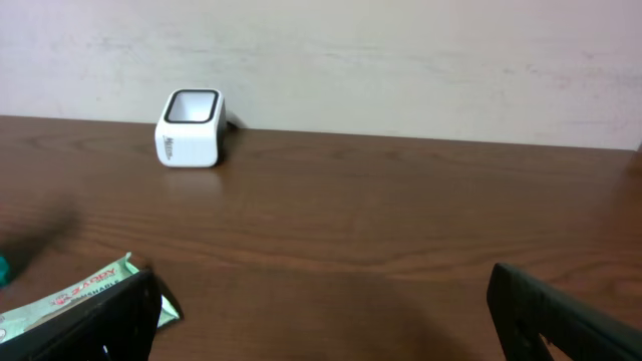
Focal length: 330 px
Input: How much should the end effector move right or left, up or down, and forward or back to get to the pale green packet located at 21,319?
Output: Left: 20.5 cm, down: 10.9 cm and forward: 8.9 cm.
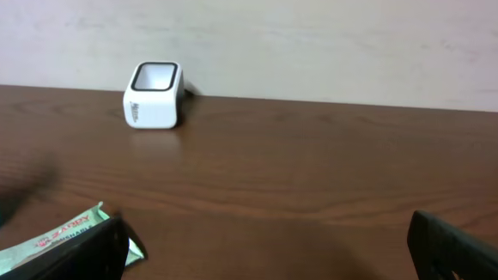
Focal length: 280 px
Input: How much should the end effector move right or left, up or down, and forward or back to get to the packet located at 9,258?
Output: Left: 20.5 cm, down: 10.9 cm and forward: 8.9 cm.
